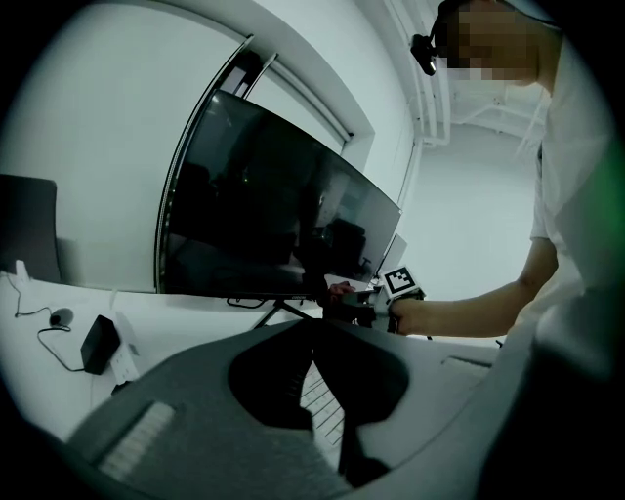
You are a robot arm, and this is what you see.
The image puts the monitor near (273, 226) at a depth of 280 mm.
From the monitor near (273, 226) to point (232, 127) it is 188 mm.
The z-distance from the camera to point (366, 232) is 431 mm.
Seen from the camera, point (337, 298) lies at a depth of 364 mm.
